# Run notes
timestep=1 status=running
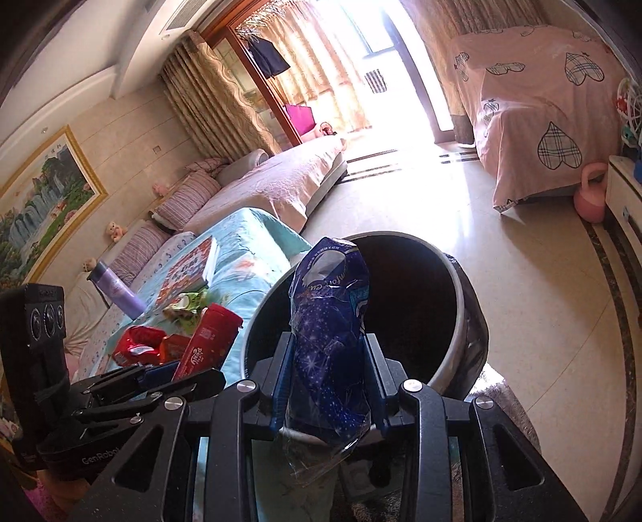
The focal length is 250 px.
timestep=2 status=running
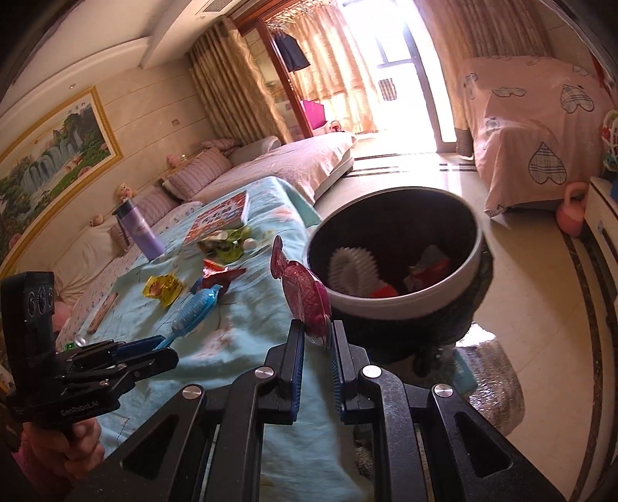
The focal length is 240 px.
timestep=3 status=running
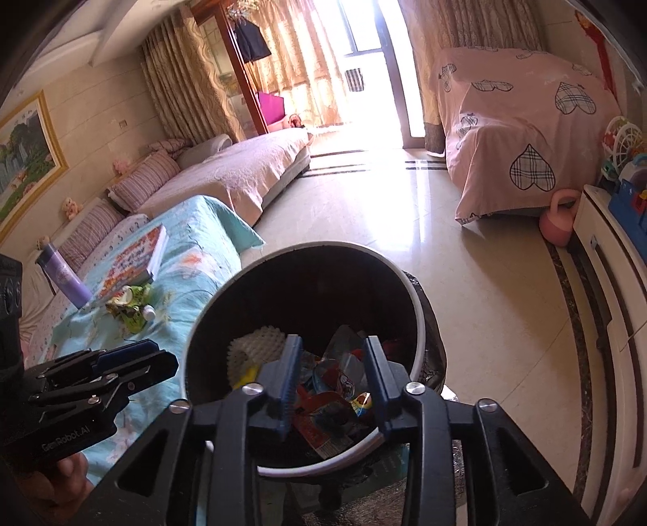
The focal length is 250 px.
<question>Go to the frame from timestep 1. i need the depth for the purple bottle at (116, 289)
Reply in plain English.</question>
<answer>Maybe 47.6 centimetres.</answer>
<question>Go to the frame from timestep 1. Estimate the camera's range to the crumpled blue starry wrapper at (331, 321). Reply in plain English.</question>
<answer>I'd say 10.9 centimetres.</answer>
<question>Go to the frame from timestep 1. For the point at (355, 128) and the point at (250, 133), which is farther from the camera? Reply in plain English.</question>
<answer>The point at (355, 128) is farther.</answer>
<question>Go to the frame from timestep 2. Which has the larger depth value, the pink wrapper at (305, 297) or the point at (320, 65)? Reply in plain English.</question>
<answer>The point at (320, 65) lies farther out.</answer>
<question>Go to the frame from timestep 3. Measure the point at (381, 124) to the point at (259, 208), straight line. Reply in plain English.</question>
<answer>It's about 216.9 centimetres.</answer>
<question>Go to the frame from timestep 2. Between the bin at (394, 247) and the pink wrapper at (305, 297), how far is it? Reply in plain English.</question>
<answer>It's about 25.5 centimetres.</answer>
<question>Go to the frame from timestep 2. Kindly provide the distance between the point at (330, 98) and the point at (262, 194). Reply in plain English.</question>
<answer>It's about 341.3 centimetres.</answer>
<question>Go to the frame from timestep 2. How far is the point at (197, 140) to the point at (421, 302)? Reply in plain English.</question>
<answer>Best guess: 319.4 centimetres.</answer>
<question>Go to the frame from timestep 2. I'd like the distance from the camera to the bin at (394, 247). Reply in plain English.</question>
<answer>Depth: 33.8 centimetres.</answer>
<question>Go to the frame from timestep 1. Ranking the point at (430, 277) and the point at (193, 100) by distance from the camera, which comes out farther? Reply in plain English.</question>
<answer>The farther one is the point at (193, 100).</answer>
